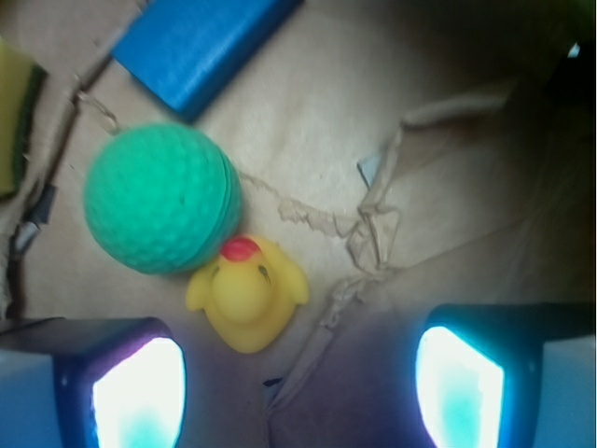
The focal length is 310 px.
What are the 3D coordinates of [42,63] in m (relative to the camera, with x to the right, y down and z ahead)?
(-0.090, -0.061, 0.104)

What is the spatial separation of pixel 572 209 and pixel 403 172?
0.177 feet

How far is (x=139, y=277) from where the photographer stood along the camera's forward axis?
0.102 metres

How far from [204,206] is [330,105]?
0.059m

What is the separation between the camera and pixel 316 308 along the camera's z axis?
100mm

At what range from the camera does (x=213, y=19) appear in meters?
0.091

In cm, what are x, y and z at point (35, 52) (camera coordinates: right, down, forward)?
(-9.4, -6.7, 10.5)

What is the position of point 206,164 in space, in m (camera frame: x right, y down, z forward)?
(-0.018, -0.015, 0.072)

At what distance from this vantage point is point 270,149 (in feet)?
0.338

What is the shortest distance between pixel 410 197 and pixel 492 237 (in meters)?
0.030

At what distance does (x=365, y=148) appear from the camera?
10.2cm

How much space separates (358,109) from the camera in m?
0.102

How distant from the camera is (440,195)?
0.323 feet

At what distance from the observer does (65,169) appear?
0.103m

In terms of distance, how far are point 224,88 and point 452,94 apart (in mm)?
77

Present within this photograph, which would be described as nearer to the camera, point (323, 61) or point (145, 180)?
point (145, 180)

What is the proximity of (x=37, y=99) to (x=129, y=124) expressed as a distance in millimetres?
37

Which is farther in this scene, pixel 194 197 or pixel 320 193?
pixel 320 193

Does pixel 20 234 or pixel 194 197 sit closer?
pixel 194 197

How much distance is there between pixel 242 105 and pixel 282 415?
10.4cm

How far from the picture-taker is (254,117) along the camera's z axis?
0.339 feet
